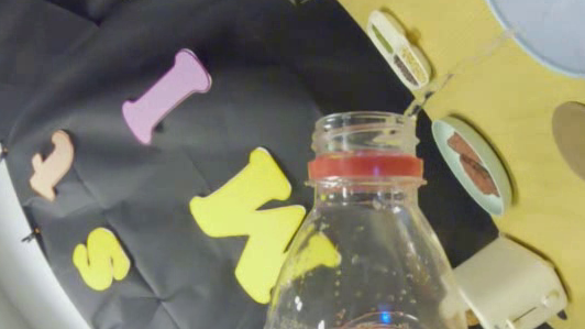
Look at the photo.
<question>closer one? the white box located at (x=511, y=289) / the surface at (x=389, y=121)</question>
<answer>The surface at (x=389, y=121)</answer>
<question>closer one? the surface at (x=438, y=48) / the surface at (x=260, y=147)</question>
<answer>The surface at (x=438, y=48)</answer>
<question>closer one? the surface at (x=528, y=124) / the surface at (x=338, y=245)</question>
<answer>The surface at (x=338, y=245)</answer>
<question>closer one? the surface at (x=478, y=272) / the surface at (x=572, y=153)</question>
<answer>The surface at (x=572, y=153)</answer>
